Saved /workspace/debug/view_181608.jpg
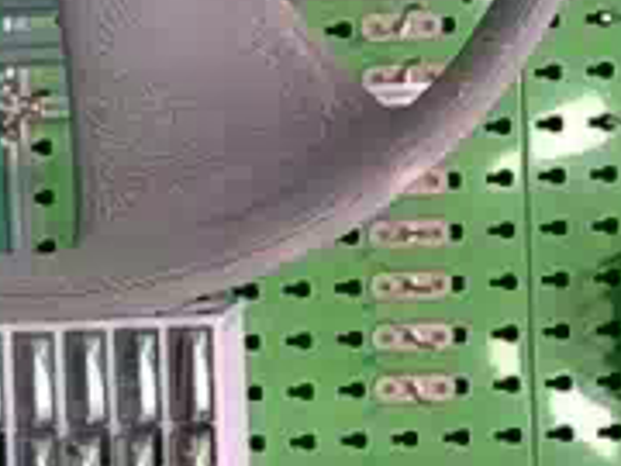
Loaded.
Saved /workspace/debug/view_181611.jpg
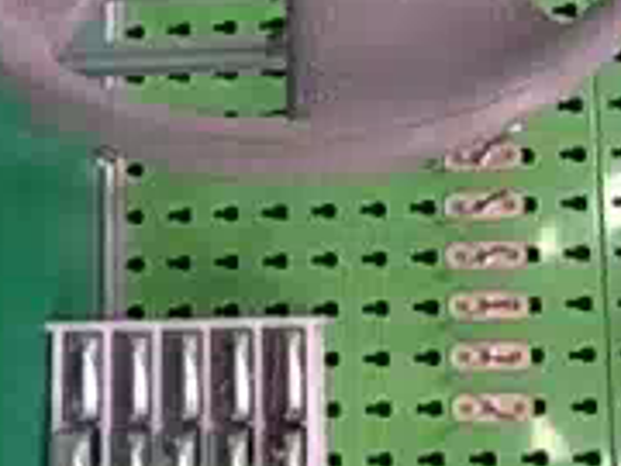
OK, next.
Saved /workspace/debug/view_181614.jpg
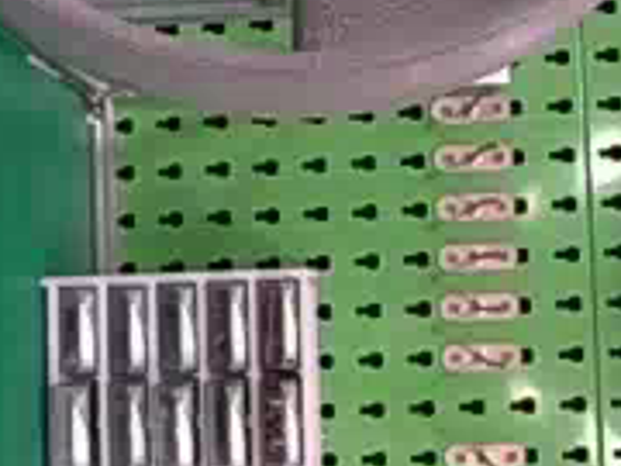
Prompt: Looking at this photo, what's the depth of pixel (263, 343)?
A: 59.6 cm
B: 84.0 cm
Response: A

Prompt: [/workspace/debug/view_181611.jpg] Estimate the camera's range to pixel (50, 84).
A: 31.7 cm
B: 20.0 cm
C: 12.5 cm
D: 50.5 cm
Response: B

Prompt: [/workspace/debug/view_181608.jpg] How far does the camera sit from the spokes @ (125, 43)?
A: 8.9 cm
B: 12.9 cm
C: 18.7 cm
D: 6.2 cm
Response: C

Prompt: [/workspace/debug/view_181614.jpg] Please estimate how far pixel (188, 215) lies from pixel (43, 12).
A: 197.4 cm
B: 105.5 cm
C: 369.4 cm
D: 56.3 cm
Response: D

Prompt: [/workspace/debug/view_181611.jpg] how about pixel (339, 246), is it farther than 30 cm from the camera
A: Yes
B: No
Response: A

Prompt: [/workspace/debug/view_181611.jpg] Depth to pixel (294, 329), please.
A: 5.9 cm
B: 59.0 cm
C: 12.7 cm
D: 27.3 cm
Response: B

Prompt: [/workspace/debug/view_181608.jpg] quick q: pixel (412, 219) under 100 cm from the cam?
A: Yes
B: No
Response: A

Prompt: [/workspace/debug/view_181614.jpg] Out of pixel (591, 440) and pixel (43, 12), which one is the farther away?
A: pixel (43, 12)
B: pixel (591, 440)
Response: B

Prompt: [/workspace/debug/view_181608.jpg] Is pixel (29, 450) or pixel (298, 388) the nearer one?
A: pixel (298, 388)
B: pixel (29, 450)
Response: B

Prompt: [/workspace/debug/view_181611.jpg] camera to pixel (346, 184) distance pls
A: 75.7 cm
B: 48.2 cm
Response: A

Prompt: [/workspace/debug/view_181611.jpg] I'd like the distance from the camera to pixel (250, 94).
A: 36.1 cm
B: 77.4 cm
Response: B

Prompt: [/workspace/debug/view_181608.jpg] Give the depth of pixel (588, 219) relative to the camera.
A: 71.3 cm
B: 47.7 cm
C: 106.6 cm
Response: A

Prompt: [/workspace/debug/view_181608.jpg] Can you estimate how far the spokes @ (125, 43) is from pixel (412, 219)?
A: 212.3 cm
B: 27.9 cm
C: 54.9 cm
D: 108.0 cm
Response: C

